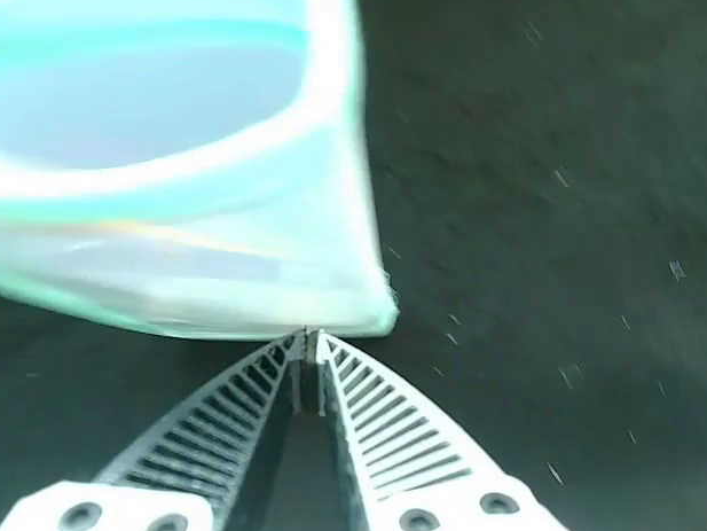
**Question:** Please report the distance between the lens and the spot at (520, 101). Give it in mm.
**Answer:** 294mm.

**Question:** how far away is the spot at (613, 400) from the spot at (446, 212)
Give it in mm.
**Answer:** 125mm.

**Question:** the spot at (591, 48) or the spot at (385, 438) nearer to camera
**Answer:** The spot at (385, 438).

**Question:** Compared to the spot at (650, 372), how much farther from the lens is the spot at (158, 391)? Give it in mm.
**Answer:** 38mm.

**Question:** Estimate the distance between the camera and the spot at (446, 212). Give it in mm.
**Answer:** 285mm.

